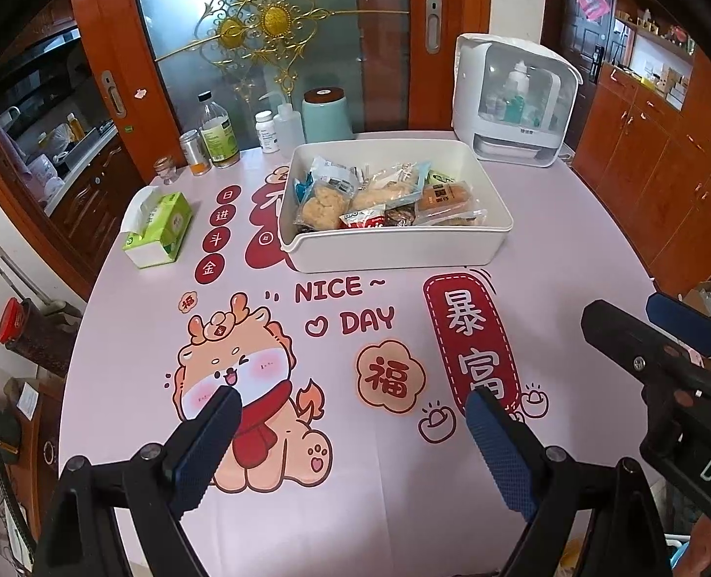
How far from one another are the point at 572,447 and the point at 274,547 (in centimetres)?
37.3

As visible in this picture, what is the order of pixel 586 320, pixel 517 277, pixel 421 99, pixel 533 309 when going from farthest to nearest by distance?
1. pixel 421 99
2. pixel 517 277
3. pixel 533 309
4. pixel 586 320

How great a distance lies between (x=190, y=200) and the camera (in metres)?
0.576

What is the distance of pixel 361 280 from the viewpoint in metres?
0.421

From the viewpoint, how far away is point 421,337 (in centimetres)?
36.7

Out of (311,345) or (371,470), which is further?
(311,345)

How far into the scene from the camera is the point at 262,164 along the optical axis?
0.630 m

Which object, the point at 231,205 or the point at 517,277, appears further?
the point at 231,205

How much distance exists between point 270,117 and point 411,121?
36.0 centimetres

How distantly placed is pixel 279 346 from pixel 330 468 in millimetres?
163

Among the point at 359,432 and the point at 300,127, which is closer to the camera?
the point at 359,432

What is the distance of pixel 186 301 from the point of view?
1.369 feet

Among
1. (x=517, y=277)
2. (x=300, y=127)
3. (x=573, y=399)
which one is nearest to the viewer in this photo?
(x=573, y=399)

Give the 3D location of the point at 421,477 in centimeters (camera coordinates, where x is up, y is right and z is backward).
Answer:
(-20.0, 7.1, -26.9)

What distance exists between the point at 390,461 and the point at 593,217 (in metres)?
0.642

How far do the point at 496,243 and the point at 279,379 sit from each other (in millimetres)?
336

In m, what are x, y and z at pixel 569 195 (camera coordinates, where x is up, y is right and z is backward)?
(0.221, 0.489, -0.540)

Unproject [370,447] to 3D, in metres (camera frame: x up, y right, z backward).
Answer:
(-0.171, 0.017, -0.293)

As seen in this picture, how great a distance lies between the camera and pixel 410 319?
1.256 feet

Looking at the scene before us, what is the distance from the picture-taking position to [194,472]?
2.62 inches

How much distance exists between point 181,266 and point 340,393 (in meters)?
0.351

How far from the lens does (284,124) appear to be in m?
0.564

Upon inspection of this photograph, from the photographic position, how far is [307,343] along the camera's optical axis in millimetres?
370
